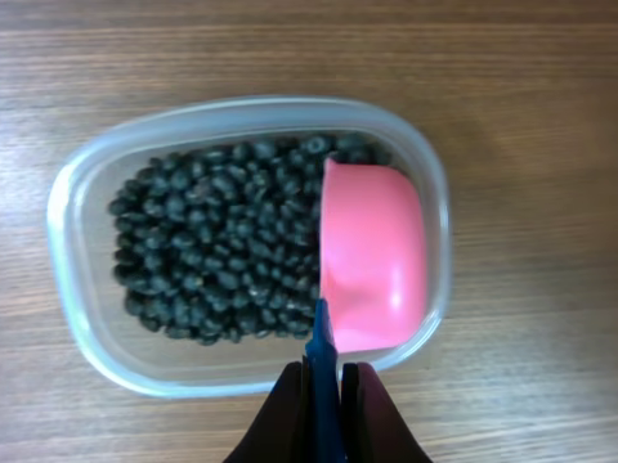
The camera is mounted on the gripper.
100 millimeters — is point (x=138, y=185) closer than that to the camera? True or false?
false

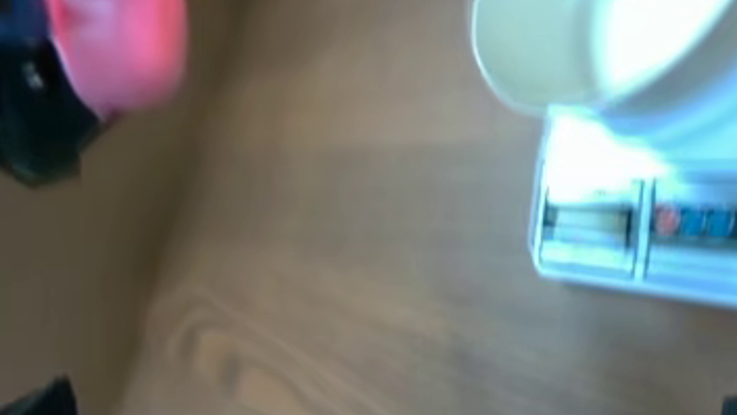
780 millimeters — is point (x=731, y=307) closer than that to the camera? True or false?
true

